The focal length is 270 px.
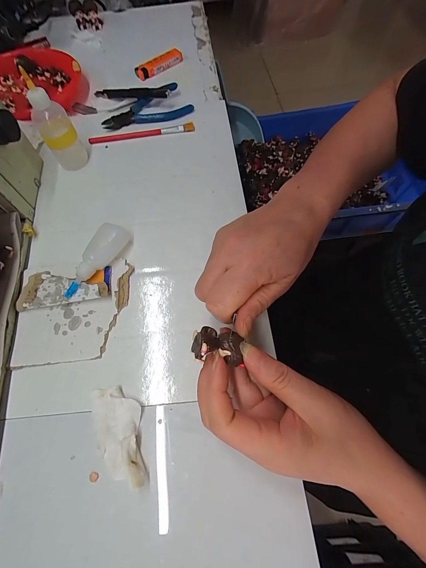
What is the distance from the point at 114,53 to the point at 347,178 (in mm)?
461

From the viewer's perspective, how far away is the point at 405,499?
0.585 feet

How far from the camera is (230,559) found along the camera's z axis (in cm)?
42.2

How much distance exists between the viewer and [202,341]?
0.184m

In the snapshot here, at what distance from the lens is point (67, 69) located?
39.5cm

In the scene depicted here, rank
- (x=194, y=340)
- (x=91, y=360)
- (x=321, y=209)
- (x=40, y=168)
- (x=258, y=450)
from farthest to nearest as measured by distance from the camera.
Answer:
(x=40, y=168)
(x=91, y=360)
(x=321, y=209)
(x=194, y=340)
(x=258, y=450)

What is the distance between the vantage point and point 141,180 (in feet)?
1.079

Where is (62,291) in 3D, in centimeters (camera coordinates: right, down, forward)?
(-15.5, 0.7, 26.2)

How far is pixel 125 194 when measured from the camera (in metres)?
0.319

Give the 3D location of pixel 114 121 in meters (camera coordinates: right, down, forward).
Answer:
(-0.137, -0.225, 0.358)

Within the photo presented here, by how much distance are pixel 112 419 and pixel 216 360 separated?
0.122m

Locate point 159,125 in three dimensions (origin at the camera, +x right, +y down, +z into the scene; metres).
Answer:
(-0.074, -0.218, 0.359)

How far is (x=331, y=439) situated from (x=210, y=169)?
1.007 ft

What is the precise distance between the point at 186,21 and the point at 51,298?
0.523 meters

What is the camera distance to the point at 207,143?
354mm

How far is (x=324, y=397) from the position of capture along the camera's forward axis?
18.1cm

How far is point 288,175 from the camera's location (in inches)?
27.71

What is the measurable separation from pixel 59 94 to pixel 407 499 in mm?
585

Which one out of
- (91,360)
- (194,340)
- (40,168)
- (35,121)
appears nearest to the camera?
(194,340)

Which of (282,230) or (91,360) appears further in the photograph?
(91,360)

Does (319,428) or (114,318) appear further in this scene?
(114,318)

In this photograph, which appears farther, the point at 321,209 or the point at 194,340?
the point at 321,209

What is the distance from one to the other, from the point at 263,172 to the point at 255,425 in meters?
0.691
